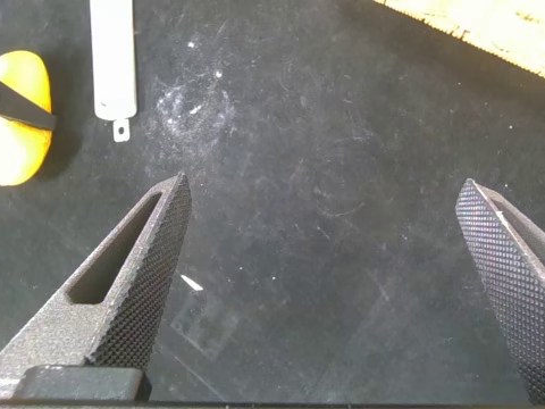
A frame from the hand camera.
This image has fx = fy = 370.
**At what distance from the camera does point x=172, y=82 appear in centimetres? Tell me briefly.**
Maybe 33.2 centimeters.

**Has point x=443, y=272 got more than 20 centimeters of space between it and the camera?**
Yes.

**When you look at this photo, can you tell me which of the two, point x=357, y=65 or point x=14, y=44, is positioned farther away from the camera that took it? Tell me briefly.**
Probably point x=14, y=44.

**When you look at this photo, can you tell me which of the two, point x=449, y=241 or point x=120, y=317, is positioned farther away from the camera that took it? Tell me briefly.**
Probably point x=449, y=241.

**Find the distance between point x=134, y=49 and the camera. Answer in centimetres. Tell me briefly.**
34.6 centimeters or so.

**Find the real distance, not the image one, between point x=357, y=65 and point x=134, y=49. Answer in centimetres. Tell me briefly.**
That's roughly 20.5 centimeters.

